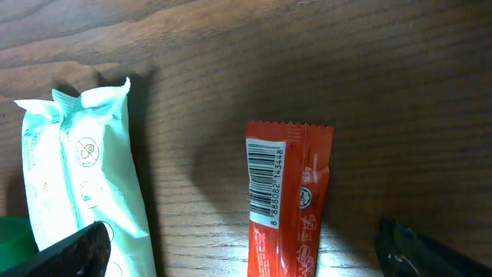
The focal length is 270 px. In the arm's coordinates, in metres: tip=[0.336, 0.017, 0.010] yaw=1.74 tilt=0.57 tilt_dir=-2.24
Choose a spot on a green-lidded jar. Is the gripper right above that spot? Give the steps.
Green-lidded jar: pixel (6, 238)
Spot straight below the gripper: (249, 232)
Error right in the image ≈ -0.145 m
Error up in the image ≈ -0.021 m
Image right, in the arm's axes = (cos(yaw), sin(yaw)) = (cos(1.74), sin(1.74)) = (-0.168, 0.986)
Image up, in the arm's axes = (-sin(yaw), cos(yaw)) = (-0.986, -0.168)
Move = error right · image right + error up · image up = -0.145 · (-0.168, 0.986) + (-0.021) · (-0.986, -0.168) = (0.045, -0.139) m
New position = tip + move = (0.336, 0.017) + (0.045, -0.139) = (0.381, -0.122) m
Length of the move = √(0.045² + (-0.139)²) = 0.146 m
Lined up (within 0.02 m)? 0.146 ≥ 0.02, so no
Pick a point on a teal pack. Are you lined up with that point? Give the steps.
Teal pack: pixel (82, 188)
Spot straight below the gripper: (249, 232)
Error right in the image ≈ -0.073 m
Error up in the image ≈ 0.014 m
Image right, in the arm's axes = (cos(yaw), sin(yaw)) = (cos(1.74), sin(1.74)) = (-0.168, 0.986)
Image up, in the arm's axes = (-sin(yaw), cos(yaw)) = (-0.986, -0.168)
Move = error right · image right + error up · image up = -0.073 · (-0.168, 0.986) + 0.014 · (-0.986, -0.168) = (-0.002, -0.074) m
New position = tip + move = (0.336, 0.017) + (-0.002, -0.074) = (0.334, -0.057) m
Length of the move = √((-0.002)² + (-0.074)²) = 0.074 m
Lined up (within 0.02 m)? 0.074 ≥ 0.02, so no
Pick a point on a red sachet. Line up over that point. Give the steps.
Red sachet: pixel (287, 147)
Spot straight below the gripper: (249, 232)
Error right in the image ≈ 0.015 m
Error up in the image ≈ 0.034 m
Image right, in the arm's axes = (cos(yaw), sin(yaw)) = (cos(1.74), sin(1.74)) = (-0.168, 0.986)
Image up, in the arm's axes = (-sin(yaw), cos(yaw)) = (-0.986, -0.168)
Move = error right · image right + error up · image up = 0.015 · (-0.168, 0.986) + 0.034 · (-0.986, -0.168) = (-0.036, 0.009) m
New position = tip + move = (0.336, 0.017) + (-0.036, 0.009) = (0.300, 0.026) m
Length of the move = √((-0.036)² + 0.009²) = 0.037 m
Lined up before the move (within 0.02 m)? 0.037 ≥ 0.02, so no
